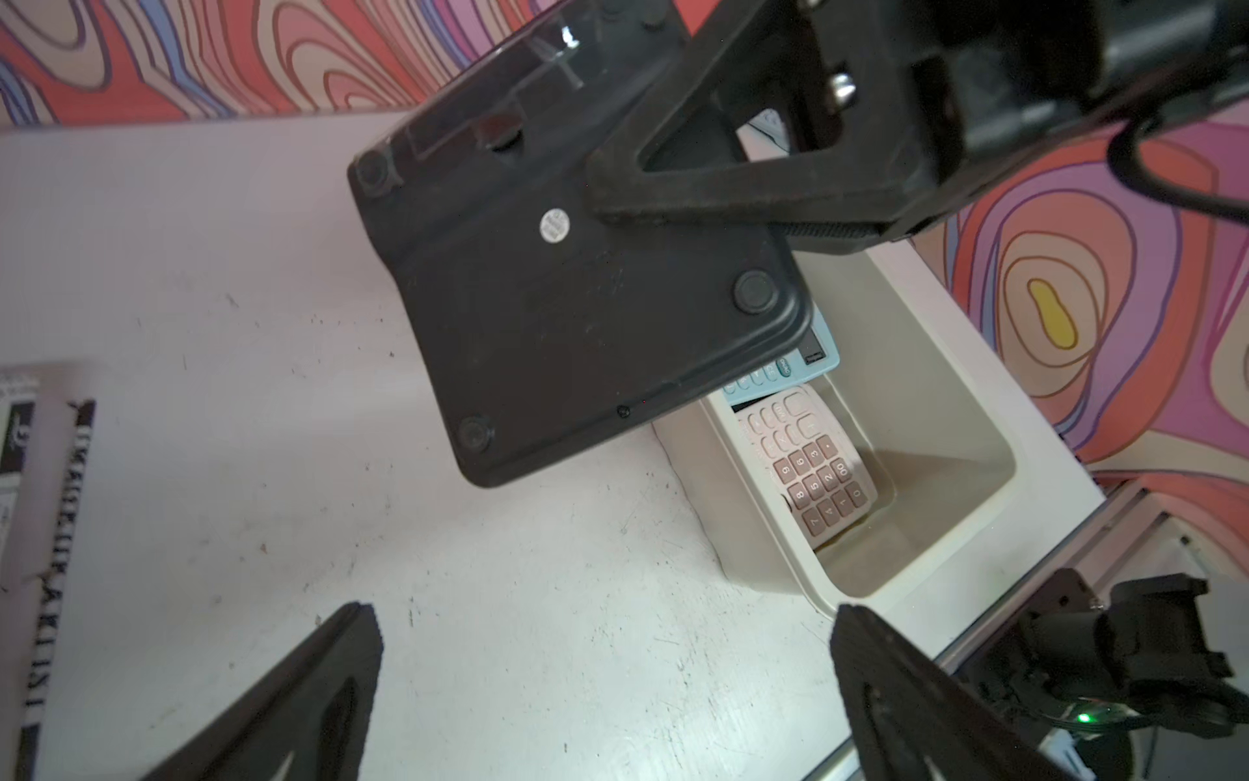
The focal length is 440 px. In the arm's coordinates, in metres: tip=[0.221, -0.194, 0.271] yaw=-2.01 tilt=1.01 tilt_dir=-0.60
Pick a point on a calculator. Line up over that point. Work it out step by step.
Calculator: at (813, 359)
Spot straight below the gripper: (537, 644)
Offset right in the picture ≈ 0.212 m
Offset up in the picture ≈ 0.205 m
Picture right, in the arm's axes = (cos(yaw), sin(yaw)) = (cos(-2.01), sin(-2.01)) = (-0.425, -0.905)
Picture up, in the arm's axes = (-sin(yaw), cos(yaw)) = (0.905, -0.425)
Move = offset right × picture right + offset up × picture up = 0.212 × (-0.425, -0.905) + 0.205 × (0.905, -0.425) = (0.095, -0.279) m
New position = tip + move = (0.221, -0.194) + (0.095, -0.279) = (0.316, -0.473) m
Distance to move = √(0.095² + (-0.279)²) = 0.295 m
Lined up before the move (within 0.02 m)? 0.295 ≥ 0.02, so no
